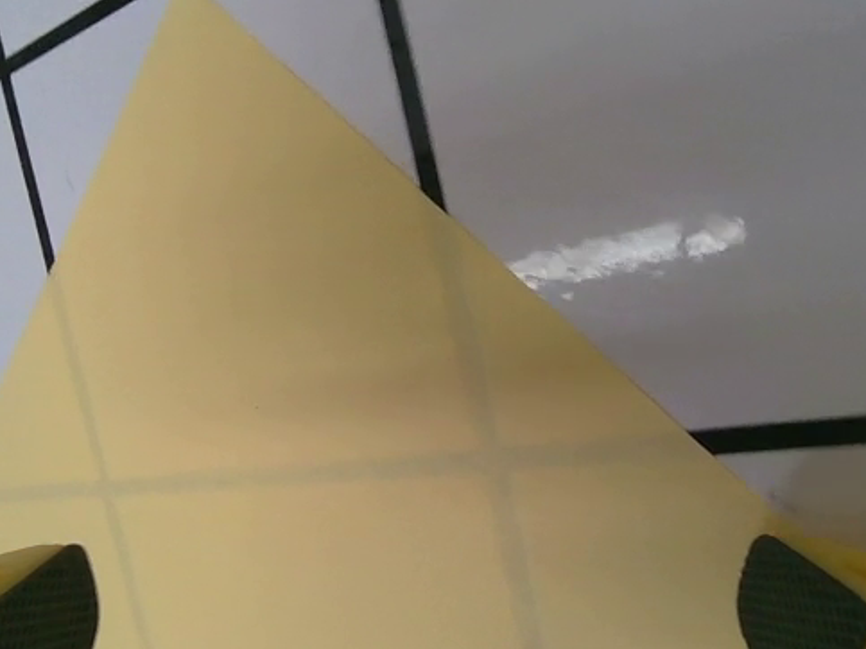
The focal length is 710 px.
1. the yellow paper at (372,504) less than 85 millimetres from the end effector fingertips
yes
